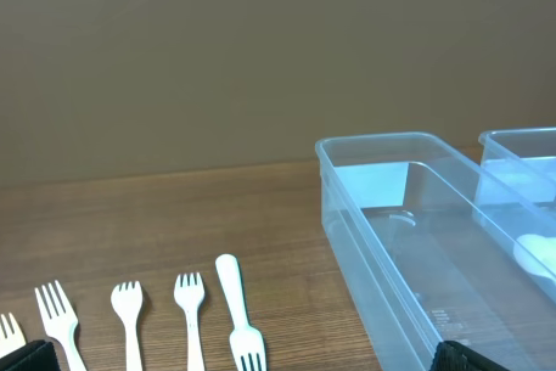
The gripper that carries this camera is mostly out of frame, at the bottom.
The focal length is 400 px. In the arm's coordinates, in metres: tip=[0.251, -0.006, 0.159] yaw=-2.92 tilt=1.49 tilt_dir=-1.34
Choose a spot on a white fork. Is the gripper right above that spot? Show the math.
White fork: pixel (59, 316)
Where the gripper would land: below the picture
Gap right in the picture: about -0.180 m
Gap up in the picture: about 0.196 m
Picture right, in the arm's axes = (cos(yaw), sin(yaw)) = (cos(-2.92), sin(-2.92)) = (-0.976, -0.220)
Picture up, in the arm's axes = (-sin(yaw), cos(yaw)) = (0.220, -0.976)
Move = gap right * picture right + gap up * picture up = -0.180 * (-0.976, -0.220) + 0.196 * (0.220, -0.976) = (0.219, -0.152) m
Goal = tip + move = (0.251, -0.006) + (0.219, -0.152) = (0.470, -0.158) m
Length of the move = sqrt(0.219^2 + (-0.152)^2) = 0.267 m
Lined up (within 0.02 m)? 0.267 >= 0.02, so no
